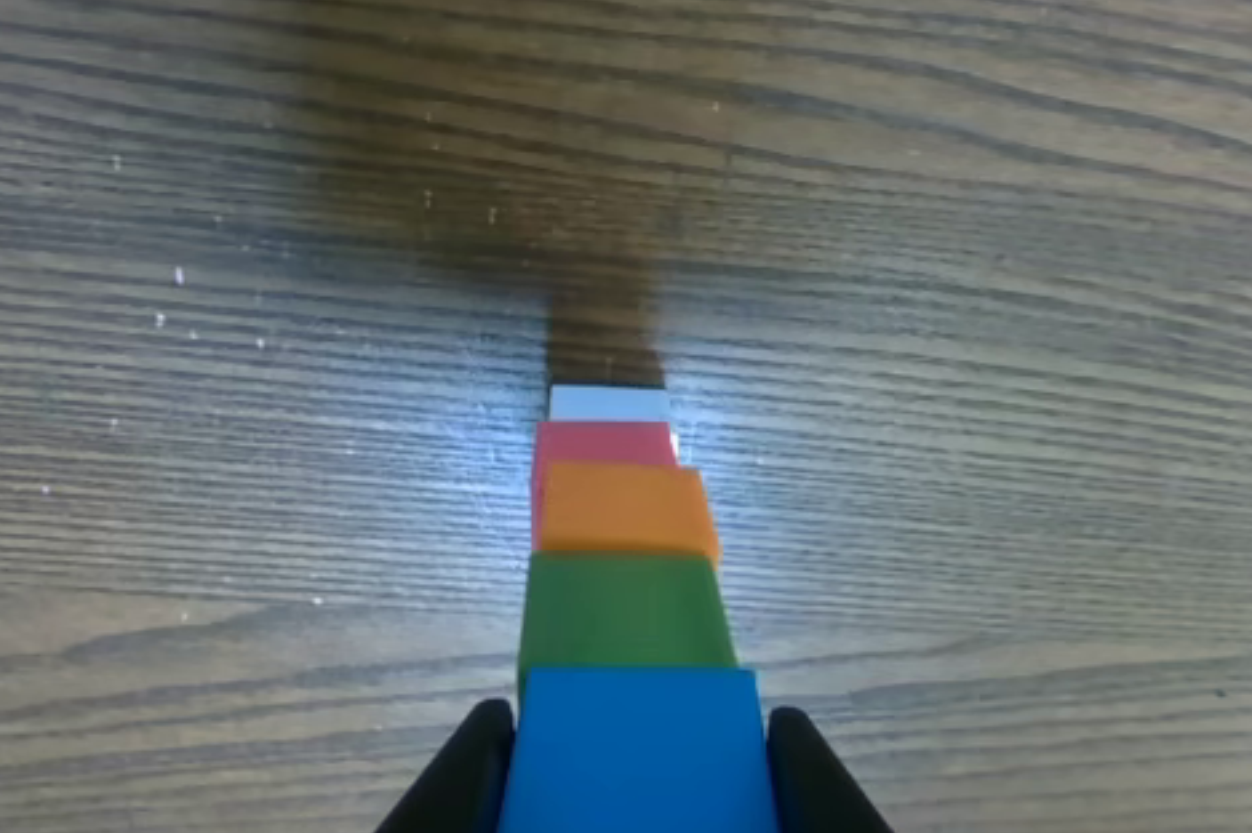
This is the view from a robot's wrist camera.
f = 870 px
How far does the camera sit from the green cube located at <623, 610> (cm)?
10.9 cm
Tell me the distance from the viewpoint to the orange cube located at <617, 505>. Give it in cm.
12.7 cm
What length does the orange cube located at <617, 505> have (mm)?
24 mm
